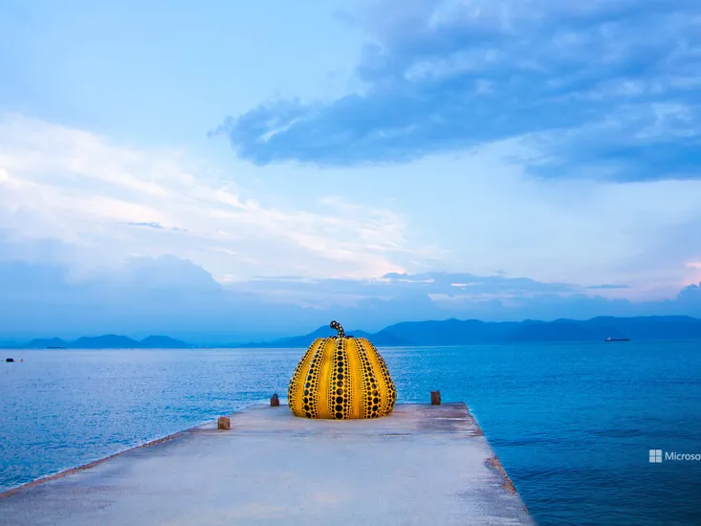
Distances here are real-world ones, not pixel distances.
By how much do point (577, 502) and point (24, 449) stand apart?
1927 centimetres

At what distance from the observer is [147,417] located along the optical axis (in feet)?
119

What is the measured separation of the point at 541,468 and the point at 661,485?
3.46m

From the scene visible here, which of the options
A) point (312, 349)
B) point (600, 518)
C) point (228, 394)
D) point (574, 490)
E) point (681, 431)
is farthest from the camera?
point (228, 394)

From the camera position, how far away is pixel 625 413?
34.5 metres

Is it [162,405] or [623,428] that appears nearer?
[623,428]

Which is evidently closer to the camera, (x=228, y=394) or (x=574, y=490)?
(x=574, y=490)

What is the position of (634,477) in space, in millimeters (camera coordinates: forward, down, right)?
(18662, 5848, 7713)

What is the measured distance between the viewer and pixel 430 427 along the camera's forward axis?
61.7 ft

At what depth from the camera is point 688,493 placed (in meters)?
17.0

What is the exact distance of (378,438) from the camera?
54.3ft

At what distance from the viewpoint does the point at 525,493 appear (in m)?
17.1

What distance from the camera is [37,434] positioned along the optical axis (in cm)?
2938

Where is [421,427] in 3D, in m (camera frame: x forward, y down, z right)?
(18.98, 4.55, 1.95)

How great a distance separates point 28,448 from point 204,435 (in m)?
11.2

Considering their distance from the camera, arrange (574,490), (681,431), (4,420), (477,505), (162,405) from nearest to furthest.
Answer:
(477,505) → (574,490) → (681,431) → (4,420) → (162,405)

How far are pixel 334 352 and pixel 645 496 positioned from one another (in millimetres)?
8743

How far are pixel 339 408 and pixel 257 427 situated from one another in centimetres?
242

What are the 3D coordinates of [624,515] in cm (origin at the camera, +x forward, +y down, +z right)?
(1480, 546, 589)

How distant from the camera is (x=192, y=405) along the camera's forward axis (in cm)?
4356

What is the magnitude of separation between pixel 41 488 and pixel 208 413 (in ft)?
86.4

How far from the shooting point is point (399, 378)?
74360 mm

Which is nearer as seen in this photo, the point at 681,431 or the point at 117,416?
the point at 681,431
